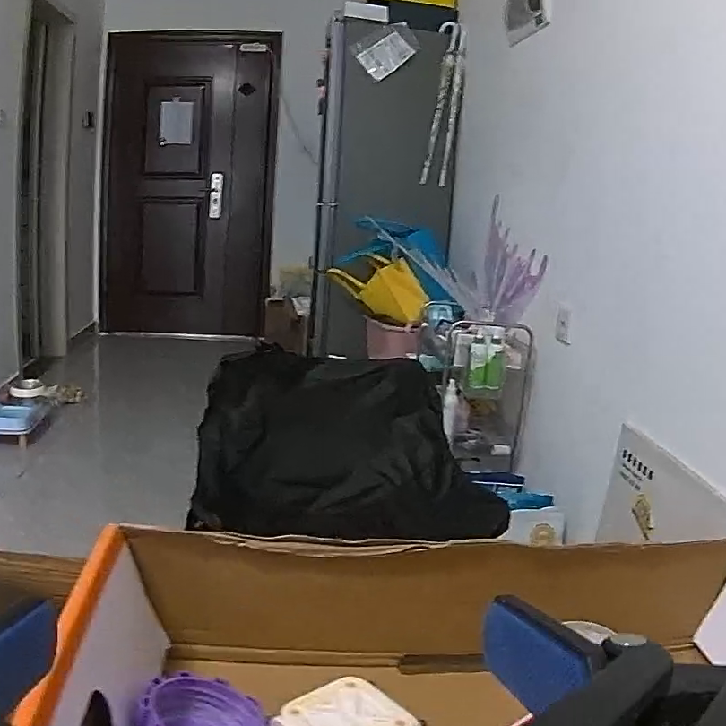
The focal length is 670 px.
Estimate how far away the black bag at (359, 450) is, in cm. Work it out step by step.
Real size ≈ 50.8 cm
Edge pixels: (198, 434), (455, 460)
Size in the image = √((455 - 198)² + (460 - 434)²) = 258 px
Distance from the camera = focal length × real size / size in the image = 670 × 50.8 / 258 = 131.9 cm
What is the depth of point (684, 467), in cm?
104.0
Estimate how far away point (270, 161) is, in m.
4.262
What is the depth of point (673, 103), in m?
1.028
